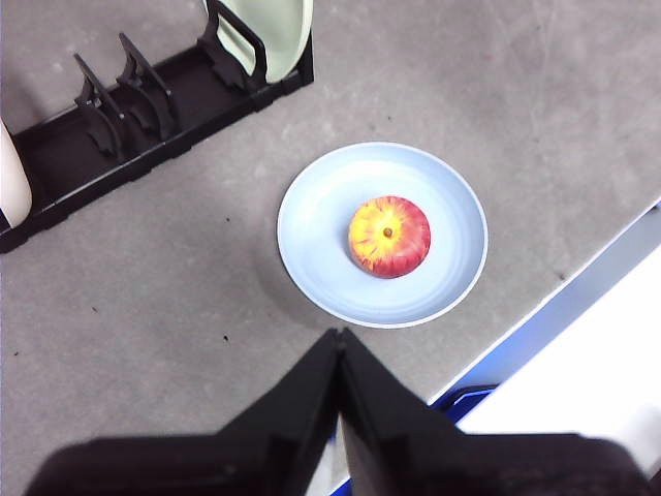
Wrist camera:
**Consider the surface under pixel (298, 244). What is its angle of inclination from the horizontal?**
22°

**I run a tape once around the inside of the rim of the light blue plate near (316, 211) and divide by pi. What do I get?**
0.19 m

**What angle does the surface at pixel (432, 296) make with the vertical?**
69°

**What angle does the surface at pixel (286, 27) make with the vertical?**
22°

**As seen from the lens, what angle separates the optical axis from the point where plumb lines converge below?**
26°

